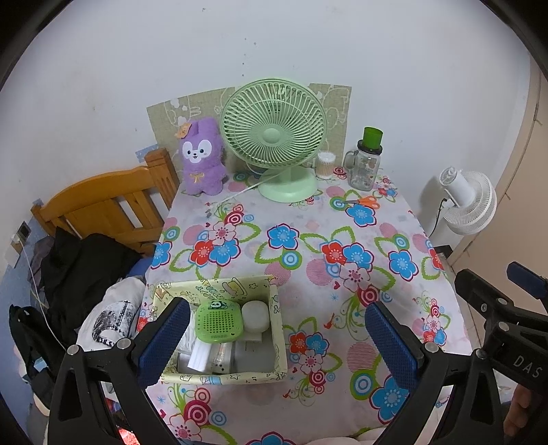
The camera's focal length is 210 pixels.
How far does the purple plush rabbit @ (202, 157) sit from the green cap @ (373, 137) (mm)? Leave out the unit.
457
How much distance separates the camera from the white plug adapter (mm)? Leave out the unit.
312
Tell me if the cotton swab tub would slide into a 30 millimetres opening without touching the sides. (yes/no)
No
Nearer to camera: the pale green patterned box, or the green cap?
pale green patterned box
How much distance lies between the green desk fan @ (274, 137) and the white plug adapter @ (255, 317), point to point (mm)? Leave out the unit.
324
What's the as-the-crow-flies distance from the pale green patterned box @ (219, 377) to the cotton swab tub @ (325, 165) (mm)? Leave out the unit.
581
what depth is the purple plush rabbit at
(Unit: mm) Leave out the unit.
517
